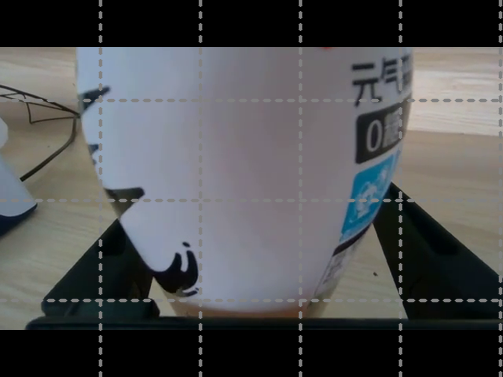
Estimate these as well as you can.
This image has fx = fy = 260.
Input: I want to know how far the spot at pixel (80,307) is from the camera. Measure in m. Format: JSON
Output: {"estimate_m": 0.06}
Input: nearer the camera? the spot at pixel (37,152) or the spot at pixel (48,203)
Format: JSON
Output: {"estimate": "spot at pixel (48,203)"}
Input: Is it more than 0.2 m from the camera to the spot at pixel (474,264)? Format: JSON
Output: {"estimate": false}
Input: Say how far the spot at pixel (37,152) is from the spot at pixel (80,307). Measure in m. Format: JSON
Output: {"estimate_m": 0.44}
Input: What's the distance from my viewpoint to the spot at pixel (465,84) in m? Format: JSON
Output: {"estimate_m": 0.33}
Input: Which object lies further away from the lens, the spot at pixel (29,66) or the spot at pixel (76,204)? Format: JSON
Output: {"estimate": "spot at pixel (29,66)"}
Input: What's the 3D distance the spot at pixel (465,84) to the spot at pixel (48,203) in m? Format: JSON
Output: {"estimate_m": 0.51}
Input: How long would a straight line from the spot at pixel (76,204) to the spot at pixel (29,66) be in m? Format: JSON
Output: {"estimate_m": 0.42}
